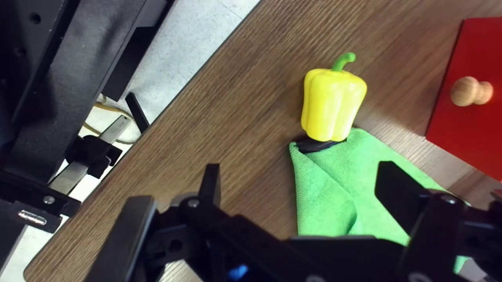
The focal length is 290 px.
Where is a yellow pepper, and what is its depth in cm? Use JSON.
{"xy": [333, 103], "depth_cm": 23.4}
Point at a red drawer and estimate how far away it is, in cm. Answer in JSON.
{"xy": [477, 125], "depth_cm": 23.0}
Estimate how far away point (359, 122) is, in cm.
27.6
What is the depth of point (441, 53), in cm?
25.9
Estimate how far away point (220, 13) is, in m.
0.862
